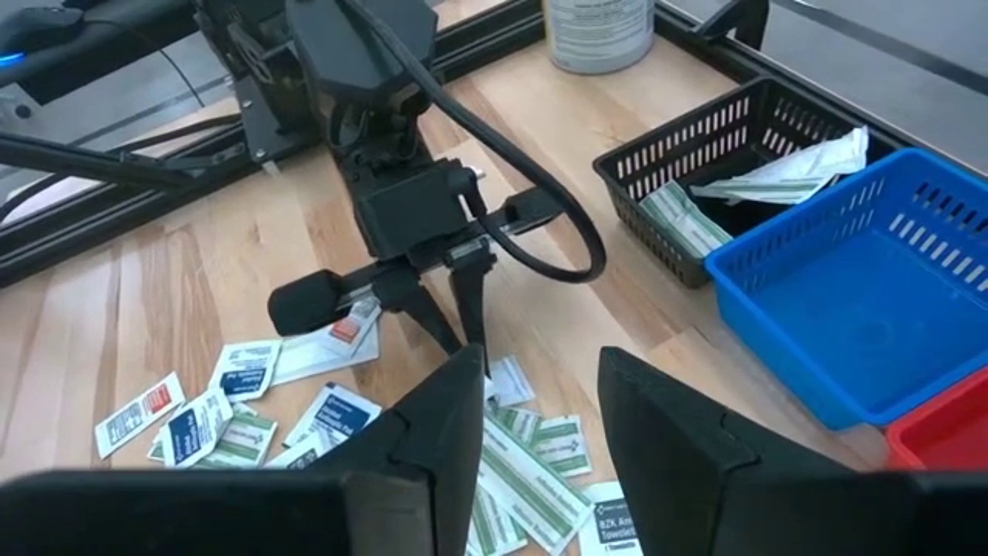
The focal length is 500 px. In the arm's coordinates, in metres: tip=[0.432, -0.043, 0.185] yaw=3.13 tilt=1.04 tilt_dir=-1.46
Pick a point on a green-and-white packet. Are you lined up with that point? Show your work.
Green-and-white packet: at (550, 508)
Where the gripper would land if lowered vertically: (594, 540)
Offset right in the picture ≈ -0.022 m
Offset up in the picture ≈ 0.016 m
Picture right, in the arm's axes = (cos(yaw), sin(yaw)) = (cos(3.13), sin(3.13)) = (-1.000, 0.012)
Picture up, in the arm's axes = (-sin(yaw), cos(yaw)) = (-0.012, -1.000)
Move = offset right × picture right + offset up × picture up = -0.022 × (-1.000, 0.012) + 0.016 × (-0.012, -1.000) = (0.022, -0.016) m
New position = tip + move = (0.432, -0.043) + (0.022, -0.016) = (0.454, -0.059) m
Length of the move = √(0.022² + (-0.016)²) = 0.027 m
Lined up (within 0.02 m)? 0.027 ≥ 0.02, so no
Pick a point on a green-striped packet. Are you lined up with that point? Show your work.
Green-striped packet: at (558, 440)
Where the gripper would land if lowered vertically: (594, 540)
Offset right in the picture ≈ -0.015 m
Offset up in the picture ≈ 0.054 m
Picture right, in the arm's axes = (cos(yaw), sin(yaw)) = (cos(3.13), sin(3.13)) = (-1.000, 0.012)
Picture up, in the arm's axes = (-sin(yaw), cos(yaw)) = (-0.012, -1.000)
Move = offset right × picture right + offset up × picture up = -0.015 × (-1.000, 0.012) + 0.054 × (-0.012, -1.000) = (0.014, -0.054) m
New position = tip + move = (0.432, -0.043) + (0.014, -0.054) = (0.446, -0.097) m
Length of the move = √(0.014² + (-0.054)²) = 0.056 m
Lined up (within 0.02 m)? 0.056 ≥ 0.02, so no
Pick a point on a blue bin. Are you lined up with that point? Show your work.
Blue bin: at (852, 280)
Where the gripper would land if lowered vertically: (594, 540)
Offset right in the picture ≈ 0.178 m
Offset up in the picture ≈ 0.138 m
Picture right, in the arm's axes = (cos(yaw), sin(yaw)) = (cos(3.13), sin(3.13)) = (-1.000, 0.012)
Picture up, in the arm's axes = (-sin(yaw), cos(yaw)) = (-0.012, -1.000)
Move = offset right × picture right + offset up × picture up = 0.178 × (-1.000, 0.012) + 0.138 × (-0.012, -1.000) = (-0.180, -0.136) m
New position = tip + move = (0.432, -0.043) + (-0.180, -0.136) = (0.252, -0.179) m
Length of the move = √((-0.180)² + (-0.136)²) = 0.226 m
Lined up (within 0.02 m)? 0.226 ≥ 0.02, so no
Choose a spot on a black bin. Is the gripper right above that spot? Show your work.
Black bin: at (763, 122)
Where the gripper would land if lowered vertically: (594, 540)
Offset right in the picture ≈ 0.163 m
Offset up in the picture ≈ 0.272 m
Picture right, in the arm's axes = (cos(yaw), sin(yaw)) = (cos(3.13), sin(3.13)) = (-1.000, 0.012)
Picture up, in the arm's axes = (-sin(yaw), cos(yaw)) = (-0.012, -1.000)
Move = offset right × picture right + offset up × picture up = 0.163 × (-1.000, 0.012) + 0.272 × (-0.012, -1.000) = (-0.166, -0.270) m
New position = tip + move = (0.432, -0.043) + (-0.166, -0.270) = (0.266, -0.313) m
Length of the move = √((-0.166)² + (-0.270)²) = 0.317 m
Lined up (within 0.02 m)? 0.317 ≥ 0.02, so no
